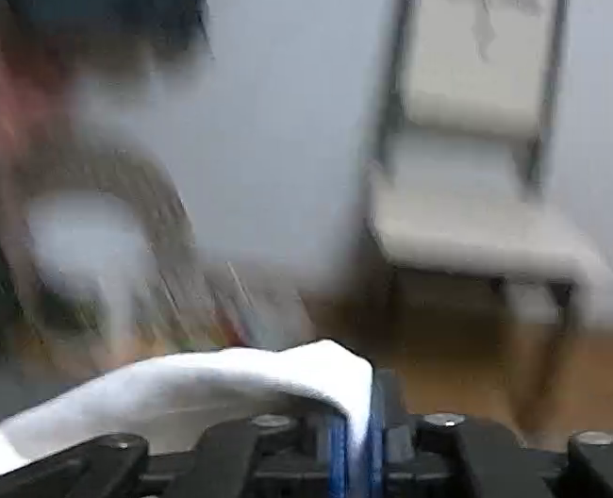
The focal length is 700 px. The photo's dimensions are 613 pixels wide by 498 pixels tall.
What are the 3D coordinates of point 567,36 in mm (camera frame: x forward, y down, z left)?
(1470, -486, -592)

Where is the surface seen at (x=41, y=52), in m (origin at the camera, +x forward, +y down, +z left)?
(1.269, -0.380, 0.524)

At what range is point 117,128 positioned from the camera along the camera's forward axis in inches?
62.80

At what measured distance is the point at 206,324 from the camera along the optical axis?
1.47 m

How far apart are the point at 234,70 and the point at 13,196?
0.58 metres

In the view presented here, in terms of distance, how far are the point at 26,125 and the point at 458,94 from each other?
0.91m

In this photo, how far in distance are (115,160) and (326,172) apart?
0.50 metres

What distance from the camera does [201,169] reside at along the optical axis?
1633 millimetres

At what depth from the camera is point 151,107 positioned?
1.58 m

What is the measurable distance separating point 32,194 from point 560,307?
1198 millimetres

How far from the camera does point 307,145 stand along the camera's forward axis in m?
1.60

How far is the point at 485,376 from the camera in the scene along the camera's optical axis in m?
1.52

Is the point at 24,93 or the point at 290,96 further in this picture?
the point at 290,96

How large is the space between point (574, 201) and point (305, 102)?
2.259 feet

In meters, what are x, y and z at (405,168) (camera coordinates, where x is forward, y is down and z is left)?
(1.566, -0.182, -0.222)

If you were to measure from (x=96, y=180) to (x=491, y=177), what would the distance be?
3.046 feet

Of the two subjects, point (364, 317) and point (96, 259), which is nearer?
point (96, 259)

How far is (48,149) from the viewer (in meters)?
1.57

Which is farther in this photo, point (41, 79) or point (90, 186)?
point (90, 186)

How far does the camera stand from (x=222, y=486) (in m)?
0.08

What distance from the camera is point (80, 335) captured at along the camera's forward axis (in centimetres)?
132.4
